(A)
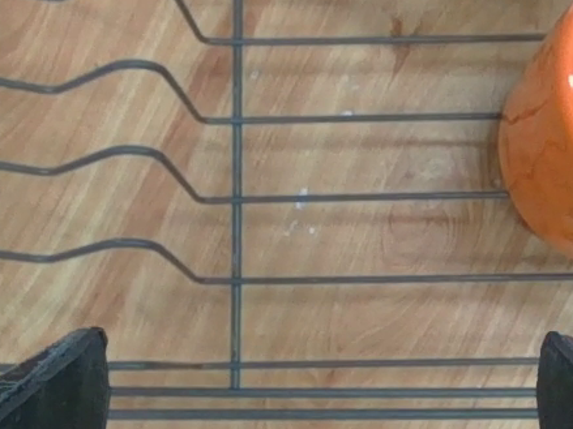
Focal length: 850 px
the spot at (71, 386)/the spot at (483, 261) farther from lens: spot at (483, 261)
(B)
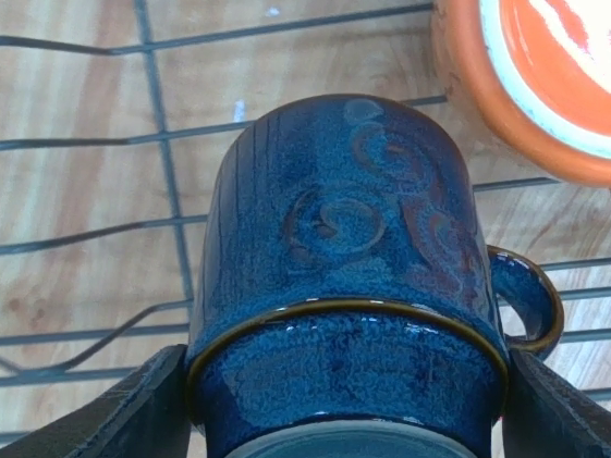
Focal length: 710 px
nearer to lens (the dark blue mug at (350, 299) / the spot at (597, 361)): dark blue mug at (350, 299)
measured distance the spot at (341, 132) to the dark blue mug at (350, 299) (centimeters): 4.7
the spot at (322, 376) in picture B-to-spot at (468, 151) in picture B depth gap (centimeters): 15.1
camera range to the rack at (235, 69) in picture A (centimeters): 34.6
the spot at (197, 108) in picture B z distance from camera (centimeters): 27.5
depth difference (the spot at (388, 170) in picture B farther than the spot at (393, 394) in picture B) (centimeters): 3.1
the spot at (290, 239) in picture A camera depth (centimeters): 33.5
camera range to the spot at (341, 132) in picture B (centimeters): 14.9
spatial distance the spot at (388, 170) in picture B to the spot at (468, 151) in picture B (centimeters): 13.0
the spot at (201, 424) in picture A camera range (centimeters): 32.7
